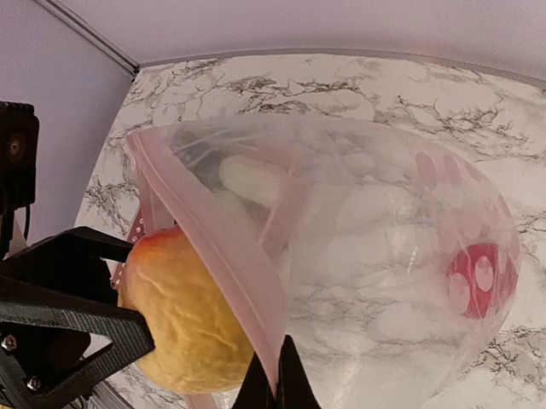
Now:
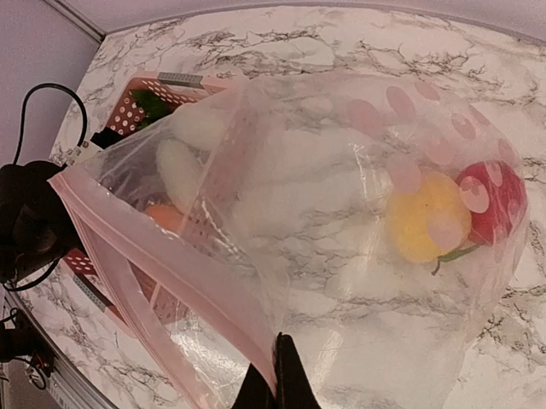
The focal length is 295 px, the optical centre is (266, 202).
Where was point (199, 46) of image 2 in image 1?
[240, 91]
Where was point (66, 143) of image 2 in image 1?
[105, 177]
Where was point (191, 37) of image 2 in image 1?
[231, 80]
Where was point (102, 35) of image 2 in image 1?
[136, 67]
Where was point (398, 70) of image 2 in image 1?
[434, 127]
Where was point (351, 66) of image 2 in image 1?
[390, 122]
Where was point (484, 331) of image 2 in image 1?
[501, 366]
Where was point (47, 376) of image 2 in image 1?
[85, 399]
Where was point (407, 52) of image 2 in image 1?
[442, 108]
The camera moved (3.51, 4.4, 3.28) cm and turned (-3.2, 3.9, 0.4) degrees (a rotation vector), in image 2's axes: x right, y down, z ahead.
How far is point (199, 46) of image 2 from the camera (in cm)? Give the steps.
In image 1: (240, 91)
Lens distortion: too large to triangulate
Estimated depth ≈ 44.9 cm
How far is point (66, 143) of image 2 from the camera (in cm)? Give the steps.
In image 1: (105, 177)
Lens distortion: too large to triangulate
Estimated depth ≈ 54.5 cm
